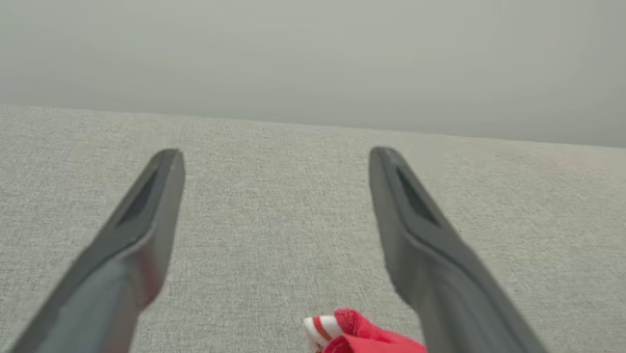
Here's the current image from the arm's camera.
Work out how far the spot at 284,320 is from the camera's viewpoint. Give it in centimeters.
~27.0 centimeters
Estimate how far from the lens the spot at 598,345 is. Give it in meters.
~0.307 meters
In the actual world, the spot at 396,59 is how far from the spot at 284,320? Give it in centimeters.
~52.3 centimeters
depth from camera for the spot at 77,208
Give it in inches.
~12.0 inches
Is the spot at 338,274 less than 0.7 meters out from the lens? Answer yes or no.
yes
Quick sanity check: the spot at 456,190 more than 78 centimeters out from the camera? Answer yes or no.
no
